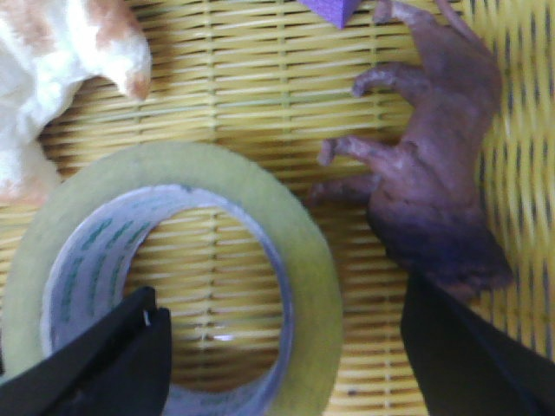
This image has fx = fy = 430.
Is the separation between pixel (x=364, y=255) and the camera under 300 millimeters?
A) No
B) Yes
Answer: B
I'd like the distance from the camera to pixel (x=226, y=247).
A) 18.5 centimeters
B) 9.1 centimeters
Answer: A
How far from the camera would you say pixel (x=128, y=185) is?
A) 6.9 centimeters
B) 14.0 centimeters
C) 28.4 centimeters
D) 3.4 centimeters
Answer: B
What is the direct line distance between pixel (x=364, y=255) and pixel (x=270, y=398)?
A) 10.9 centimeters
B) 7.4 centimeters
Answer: B
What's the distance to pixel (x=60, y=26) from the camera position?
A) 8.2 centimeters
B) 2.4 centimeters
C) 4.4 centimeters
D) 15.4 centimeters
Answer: D
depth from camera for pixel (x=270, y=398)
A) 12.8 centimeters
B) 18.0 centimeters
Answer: A
